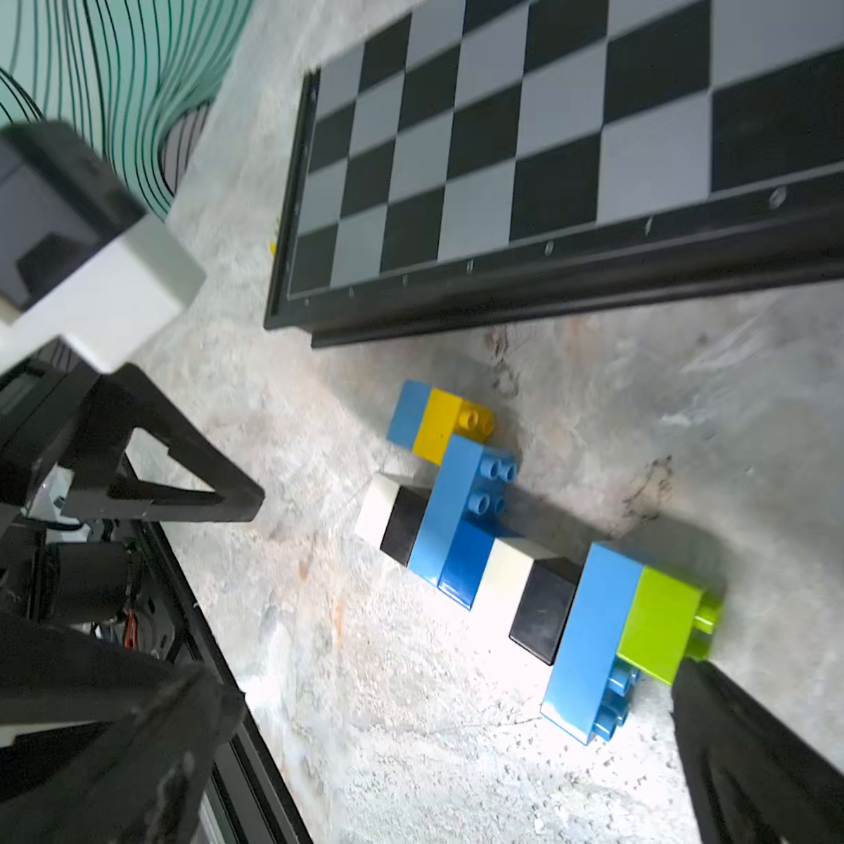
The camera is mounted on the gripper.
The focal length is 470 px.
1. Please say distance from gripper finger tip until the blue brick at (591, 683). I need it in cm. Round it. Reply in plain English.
The distance separating the blue brick at (591, 683) from the fingertips is 10 cm.
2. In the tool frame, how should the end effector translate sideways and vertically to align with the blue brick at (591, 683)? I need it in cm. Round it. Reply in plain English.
In gripper coordinates, pointing the fingers straight at the blue brick at (591, 683) calls for a shift of 5 cm right and 7 cm down.
